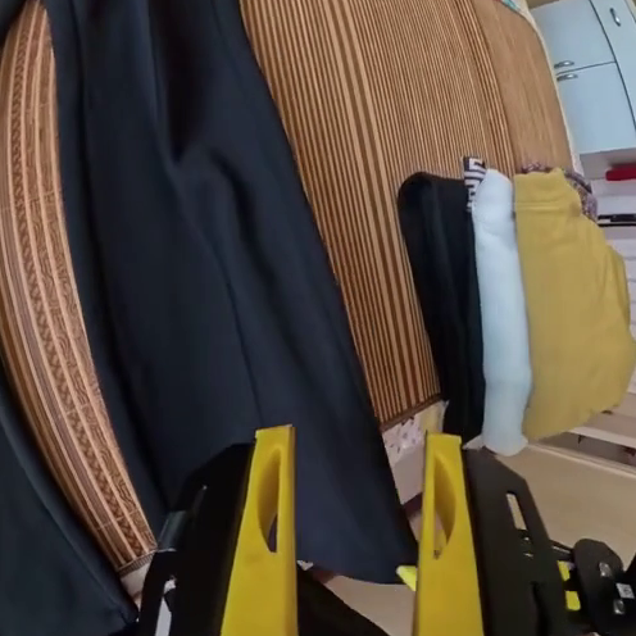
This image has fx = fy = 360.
Operator: i need the depth for the point at 145,446
Robot: 14.4 in
Operator: Next: the point at 522,459 or the point at 513,430, which is closer to the camera?
Robot: the point at 513,430
Operator: From this vantage point, how far off is the point at 436,313?
Robot: 21.6 in
Operator: Tell me how far into the scene the point at 481,175 sits, measured from the camera.
Robot: 20.5 in
Operator: So how far away from us is the point at 569,199 in this picture?
Robot: 18.2 in
Operator: In this photo, does the point at 608,391 lie less than 30 in from the point the shot was taken from? Answer yes or no.
Robot: yes
